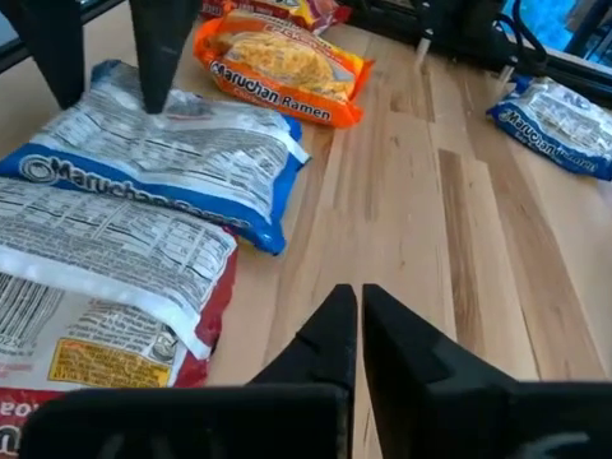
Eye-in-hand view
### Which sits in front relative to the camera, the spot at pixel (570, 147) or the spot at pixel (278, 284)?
spot at pixel (278, 284)

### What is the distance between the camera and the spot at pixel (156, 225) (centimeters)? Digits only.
18

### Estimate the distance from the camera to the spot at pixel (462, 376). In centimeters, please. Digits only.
6

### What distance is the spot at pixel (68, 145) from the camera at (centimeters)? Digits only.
20

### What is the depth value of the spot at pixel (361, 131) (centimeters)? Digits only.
33

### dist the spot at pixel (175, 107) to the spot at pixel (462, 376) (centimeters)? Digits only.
23

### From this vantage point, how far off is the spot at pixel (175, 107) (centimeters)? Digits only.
24

